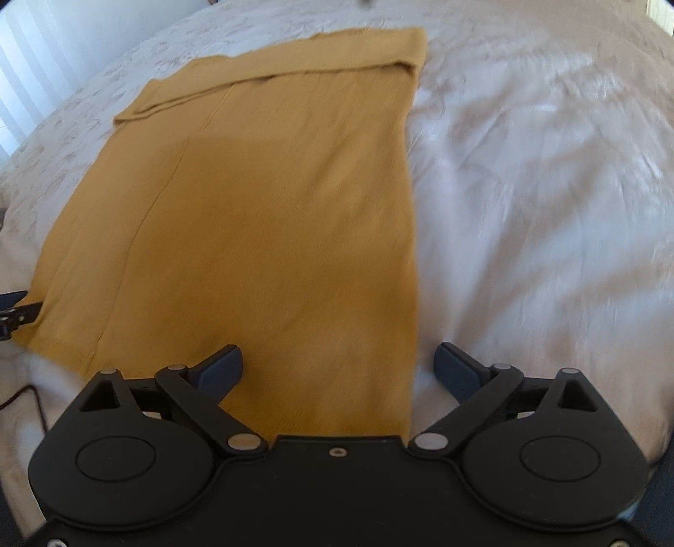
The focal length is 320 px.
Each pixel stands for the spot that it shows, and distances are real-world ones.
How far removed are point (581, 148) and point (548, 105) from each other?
0.067 m

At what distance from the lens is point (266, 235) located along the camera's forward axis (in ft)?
0.574

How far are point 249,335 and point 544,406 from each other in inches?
5.04

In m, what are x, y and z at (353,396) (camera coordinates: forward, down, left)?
(0.125, 0.052, -0.007)

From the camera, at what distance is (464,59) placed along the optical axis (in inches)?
10.51

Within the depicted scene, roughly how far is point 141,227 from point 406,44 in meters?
0.350

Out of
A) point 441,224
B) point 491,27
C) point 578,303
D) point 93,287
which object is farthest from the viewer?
point 491,27

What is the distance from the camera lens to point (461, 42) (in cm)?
29.9

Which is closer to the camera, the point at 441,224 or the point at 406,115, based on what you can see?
the point at 441,224

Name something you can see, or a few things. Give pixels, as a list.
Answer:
- thin cable (30,387)

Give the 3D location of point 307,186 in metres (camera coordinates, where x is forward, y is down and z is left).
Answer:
(0.188, -0.053, 0.018)

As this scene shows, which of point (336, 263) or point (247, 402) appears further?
point (336, 263)

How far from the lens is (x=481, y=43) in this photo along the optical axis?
0.291 meters

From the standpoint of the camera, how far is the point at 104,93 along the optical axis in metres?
0.502

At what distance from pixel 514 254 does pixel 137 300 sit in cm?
21.8

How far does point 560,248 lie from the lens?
13.4 centimetres

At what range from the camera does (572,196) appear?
0.481 ft

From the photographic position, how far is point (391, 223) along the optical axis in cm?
16.4
